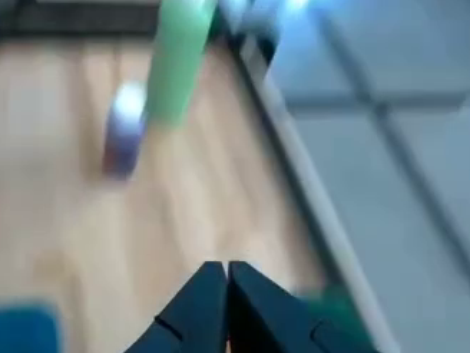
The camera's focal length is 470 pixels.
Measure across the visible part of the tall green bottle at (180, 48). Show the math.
Real size ≈ 4.7 cm
Opposite edges: (155, 42), (202, 53)
Size in the image = √((202 - 155)² + (53 - 42)²) = 48 px
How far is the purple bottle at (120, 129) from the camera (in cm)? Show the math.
Real size ≈ 3.3 cm
Opposite edges: (106, 128), (143, 131)
Size in the image = √((143 - 106)² + (131 - 128)²) = 37 px
Distance from the camera = focal length · real size / size in the image = 470 · 3.3 / 37 = 41.9 cm
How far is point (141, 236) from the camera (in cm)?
44.2
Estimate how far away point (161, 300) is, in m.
0.412
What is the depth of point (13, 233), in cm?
41.6
